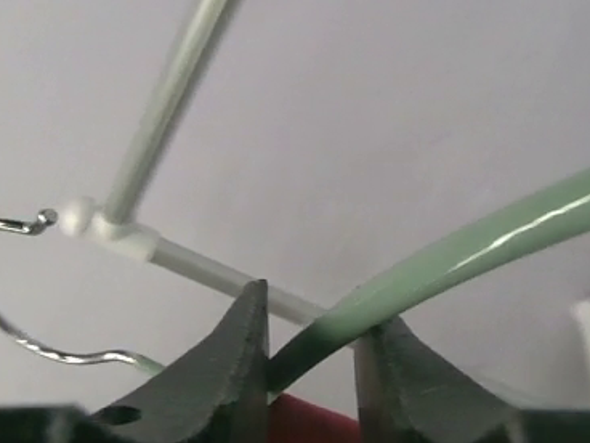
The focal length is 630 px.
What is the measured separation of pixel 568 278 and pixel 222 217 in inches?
16.03

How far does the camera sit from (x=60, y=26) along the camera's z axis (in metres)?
0.566

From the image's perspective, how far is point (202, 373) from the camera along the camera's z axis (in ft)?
0.307

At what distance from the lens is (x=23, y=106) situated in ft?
1.864

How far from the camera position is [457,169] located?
671mm

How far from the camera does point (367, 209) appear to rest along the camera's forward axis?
2.151 feet

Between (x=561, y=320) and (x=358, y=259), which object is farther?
(x=561, y=320)

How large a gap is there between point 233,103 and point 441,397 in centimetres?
55.6

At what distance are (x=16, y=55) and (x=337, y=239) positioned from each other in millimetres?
345

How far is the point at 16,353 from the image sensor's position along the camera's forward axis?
23.31 inches

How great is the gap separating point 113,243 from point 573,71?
0.533m

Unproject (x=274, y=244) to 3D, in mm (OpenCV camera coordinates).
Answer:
(-20, 24, 640)

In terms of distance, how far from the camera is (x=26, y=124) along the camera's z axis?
0.570 meters

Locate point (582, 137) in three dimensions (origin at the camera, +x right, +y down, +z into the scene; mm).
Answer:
(327, -96, 697)

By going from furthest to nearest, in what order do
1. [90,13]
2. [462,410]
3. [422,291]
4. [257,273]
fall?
1. [257,273]
2. [90,13]
3. [422,291]
4. [462,410]

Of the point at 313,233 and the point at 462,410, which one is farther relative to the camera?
the point at 313,233

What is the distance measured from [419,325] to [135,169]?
403 mm

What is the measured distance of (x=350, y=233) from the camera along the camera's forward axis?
25.79 inches

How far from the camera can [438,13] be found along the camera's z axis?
25.44 inches

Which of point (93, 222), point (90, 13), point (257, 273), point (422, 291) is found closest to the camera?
point (422, 291)

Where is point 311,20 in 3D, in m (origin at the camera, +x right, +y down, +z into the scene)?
(0.017, -0.198, 0.621)

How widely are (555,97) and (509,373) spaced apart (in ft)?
1.044

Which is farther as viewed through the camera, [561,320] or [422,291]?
[561,320]
